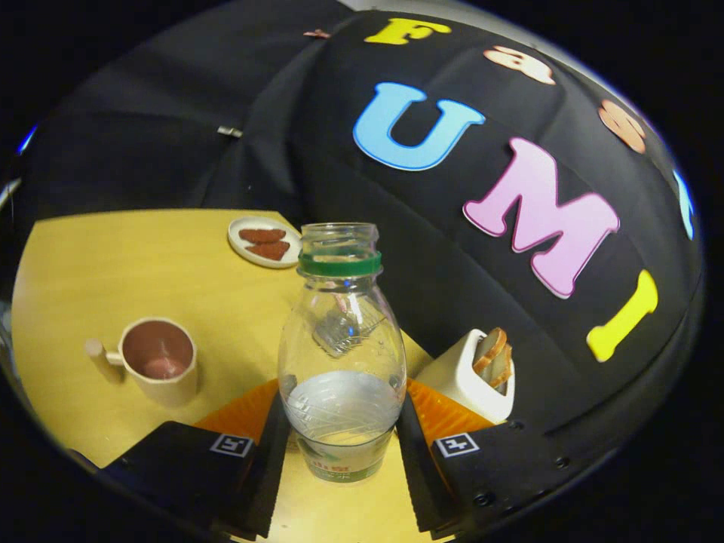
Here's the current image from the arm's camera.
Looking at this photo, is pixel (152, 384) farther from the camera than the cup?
no
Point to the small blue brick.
I don't see the small blue brick anywhere in the frame.
